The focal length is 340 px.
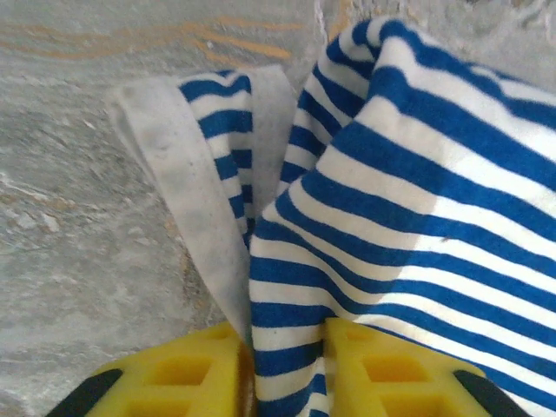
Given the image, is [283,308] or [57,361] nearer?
[283,308]

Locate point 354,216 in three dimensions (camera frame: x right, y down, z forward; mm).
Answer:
(15, 2, 69)

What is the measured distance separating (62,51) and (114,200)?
0.141 ft

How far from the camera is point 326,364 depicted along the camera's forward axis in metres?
0.084

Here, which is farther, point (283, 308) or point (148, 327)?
point (148, 327)

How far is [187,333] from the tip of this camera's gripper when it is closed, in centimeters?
3.4

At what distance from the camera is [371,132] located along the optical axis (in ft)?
0.205

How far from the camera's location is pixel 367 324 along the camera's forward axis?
0.090 meters

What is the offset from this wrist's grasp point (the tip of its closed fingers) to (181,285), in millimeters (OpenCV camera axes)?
(-32, -12, 11)

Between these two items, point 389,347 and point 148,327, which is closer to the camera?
point 389,347

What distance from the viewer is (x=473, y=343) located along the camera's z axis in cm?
9.4

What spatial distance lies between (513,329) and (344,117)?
0.074 meters

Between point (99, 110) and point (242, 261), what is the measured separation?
61 mm

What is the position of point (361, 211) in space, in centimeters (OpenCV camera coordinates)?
(1.6, 0.0, 6.8)

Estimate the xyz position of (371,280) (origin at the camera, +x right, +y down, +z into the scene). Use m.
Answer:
(0.020, 0.016, 0.075)

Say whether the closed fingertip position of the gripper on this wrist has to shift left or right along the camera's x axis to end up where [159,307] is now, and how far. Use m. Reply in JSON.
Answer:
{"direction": "left", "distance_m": 0.039}

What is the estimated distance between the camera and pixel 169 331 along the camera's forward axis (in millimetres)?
106

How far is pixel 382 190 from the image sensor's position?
66mm

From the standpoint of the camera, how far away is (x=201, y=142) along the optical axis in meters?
0.073

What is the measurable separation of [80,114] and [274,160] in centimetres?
5.7

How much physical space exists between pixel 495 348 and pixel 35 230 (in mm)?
137

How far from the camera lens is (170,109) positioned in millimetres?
74

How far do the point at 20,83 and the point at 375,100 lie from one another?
0.097 m

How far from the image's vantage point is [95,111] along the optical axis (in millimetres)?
96
